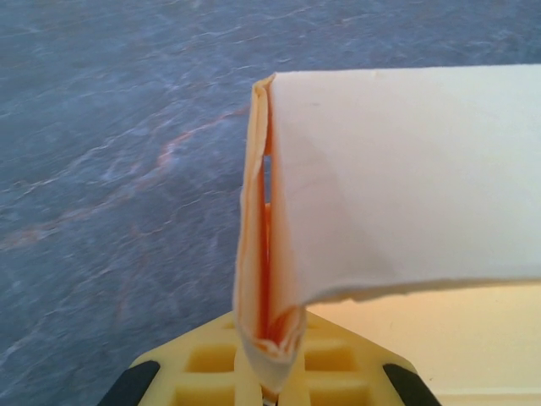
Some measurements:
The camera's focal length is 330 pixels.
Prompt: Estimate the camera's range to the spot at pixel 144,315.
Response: Approximately 13 centimeters

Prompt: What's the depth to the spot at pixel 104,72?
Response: Approximately 23 centimeters

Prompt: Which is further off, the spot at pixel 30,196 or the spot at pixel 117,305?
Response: The spot at pixel 30,196

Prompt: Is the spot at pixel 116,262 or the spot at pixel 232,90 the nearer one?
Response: The spot at pixel 116,262

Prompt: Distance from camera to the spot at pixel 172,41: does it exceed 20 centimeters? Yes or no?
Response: Yes

